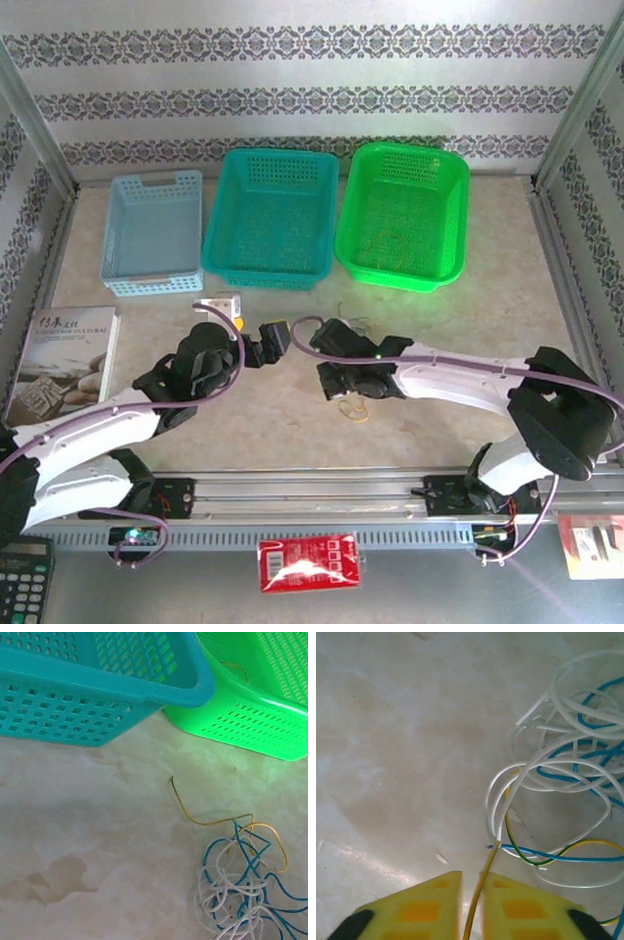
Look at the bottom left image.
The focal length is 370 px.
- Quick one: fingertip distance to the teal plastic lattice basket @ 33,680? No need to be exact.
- 12 centimetres
